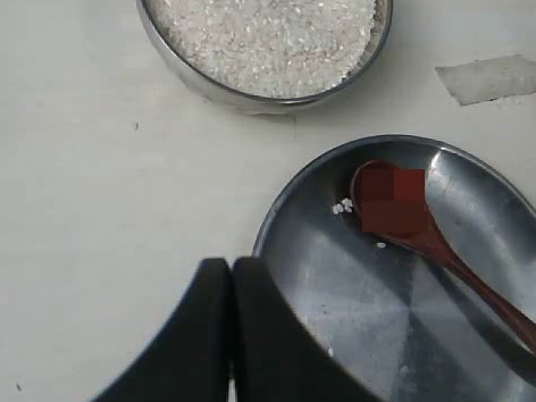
Prompt: Need to know: does aligning with the flat steel plate at (396, 359) require a leftward move of the jaws? (Y/N)
Response: N

Prompt: What's the z-distance of the wooden spoon at (453, 261) from the camera? Measure in m. Tell me briefly.
Response: The wooden spoon at (453, 261) sits about 0.320 m away.

Prompt: Move the jaws to point at the steel bowl at (262, 5): how far each way? Measure in m. Tell me briefly.
Response: Roughly 0.019 m to the right and 0.041 m up.

